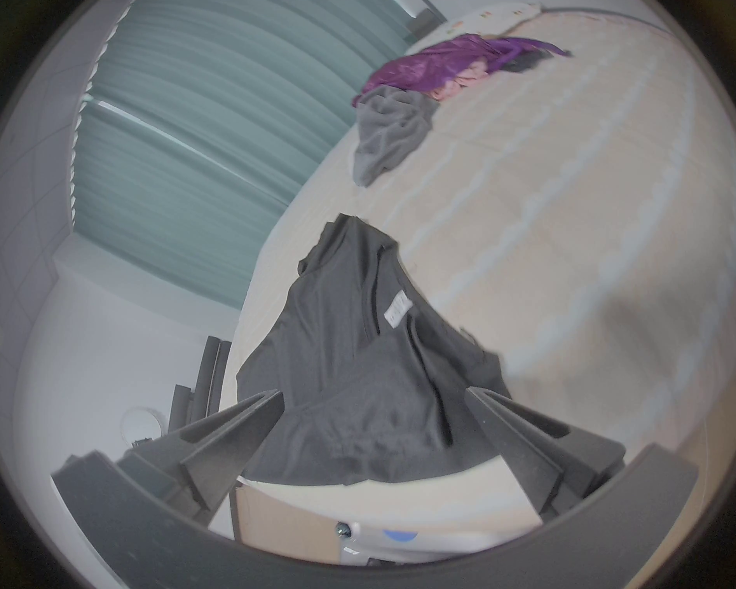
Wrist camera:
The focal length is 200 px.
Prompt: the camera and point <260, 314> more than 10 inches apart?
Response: Yes.

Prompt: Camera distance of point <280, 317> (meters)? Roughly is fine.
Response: Somewhere near 0.42 meters.

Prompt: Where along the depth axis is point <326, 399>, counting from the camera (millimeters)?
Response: Its depth is about 217 millimeters.

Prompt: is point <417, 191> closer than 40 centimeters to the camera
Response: Yes.

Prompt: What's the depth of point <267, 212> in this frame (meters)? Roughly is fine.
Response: I'd estimate 1.54 meters.

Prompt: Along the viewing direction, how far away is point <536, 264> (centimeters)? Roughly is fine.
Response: 12 centimeters.

